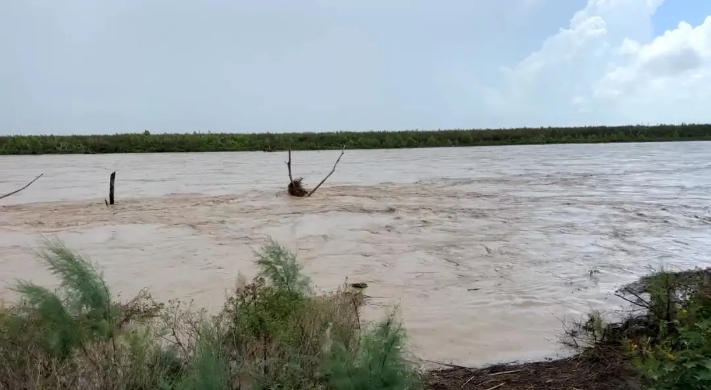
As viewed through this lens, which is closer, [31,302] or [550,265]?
[31,302]

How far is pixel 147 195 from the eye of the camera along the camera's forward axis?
14.8 metres

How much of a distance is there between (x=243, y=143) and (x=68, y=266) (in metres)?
34.7

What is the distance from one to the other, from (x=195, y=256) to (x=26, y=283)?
149 inches

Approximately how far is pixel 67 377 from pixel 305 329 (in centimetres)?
157

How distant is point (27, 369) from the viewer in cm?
332

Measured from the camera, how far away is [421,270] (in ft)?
25.0

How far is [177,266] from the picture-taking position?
7.85 m

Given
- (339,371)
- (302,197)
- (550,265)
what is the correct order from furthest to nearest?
1. (302,197)
2. (550,265)
3. (339,371)

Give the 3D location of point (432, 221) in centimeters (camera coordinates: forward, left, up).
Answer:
(1128, -161, -55)

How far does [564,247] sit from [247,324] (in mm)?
6380

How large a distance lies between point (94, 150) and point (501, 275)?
3212 cm

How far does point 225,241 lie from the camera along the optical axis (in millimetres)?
9438

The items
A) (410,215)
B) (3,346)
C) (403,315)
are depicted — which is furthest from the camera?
(410,215)

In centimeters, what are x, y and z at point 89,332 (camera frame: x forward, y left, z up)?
(380, 188, -97)

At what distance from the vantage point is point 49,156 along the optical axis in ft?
100

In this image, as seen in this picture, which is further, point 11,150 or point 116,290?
point 11,150

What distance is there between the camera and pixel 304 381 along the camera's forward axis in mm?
3342

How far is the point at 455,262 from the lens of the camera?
802 cm

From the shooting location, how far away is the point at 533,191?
1592cm

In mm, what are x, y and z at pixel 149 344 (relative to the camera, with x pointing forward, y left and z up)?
(3789, 1448, -1056)

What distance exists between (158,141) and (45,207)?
2493cm

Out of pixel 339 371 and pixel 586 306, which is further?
pixel 586 306
